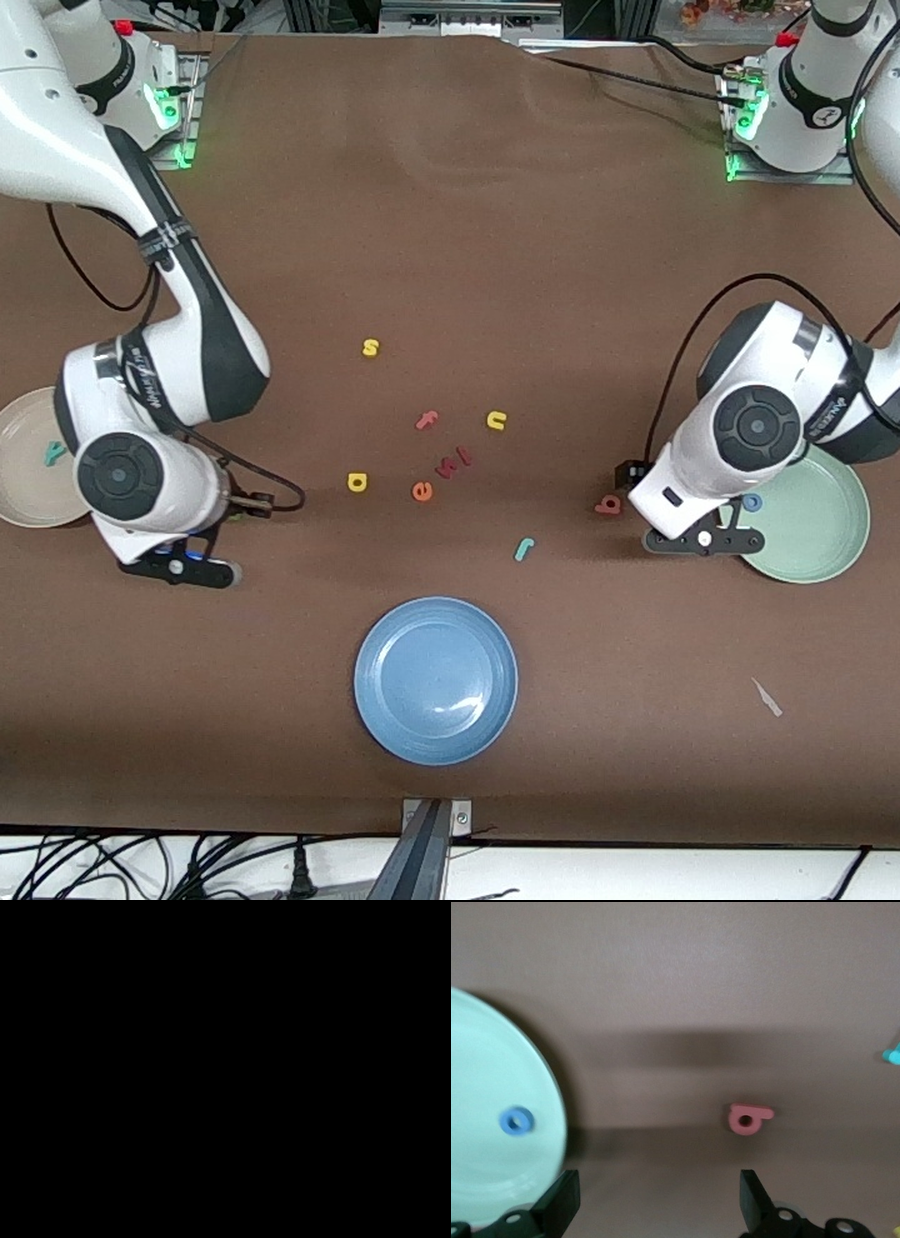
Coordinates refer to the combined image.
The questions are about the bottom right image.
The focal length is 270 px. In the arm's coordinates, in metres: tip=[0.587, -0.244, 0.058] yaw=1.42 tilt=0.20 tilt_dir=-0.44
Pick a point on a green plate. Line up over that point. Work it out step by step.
Green plate: pixel (486, 1183)
Where the gripper would land: (669, 1125)
Gap right in the picture ≈ -0.163 m
Gap up in the picture ≈ -0.050 m
Picture right, in the arm's axes = (cos(yaw), sin(yaw)) = (cos(1.42), sin(1.42)) = (0.150, 0.989)
Picture up, in the arm's axes = (-sin(yaw), cos(yaw)) = (-0.989, 0.150)
Move = gap right × picture right + gap up × picture up = -0.163 × (0.150, 0.989) + (-0.050) × (-0.989, 0.150) = (0.025, -0.169) m
Goal = tip + move = (0.587, -0.244) + (0.025, -0.169) = (0.612, -0.413) m
Length of the move = √(0.025² + (-0.169)²) = 0.171 m
Lined up before moving (within 0.02 m)? 0.171 ≥ 0.02, so no
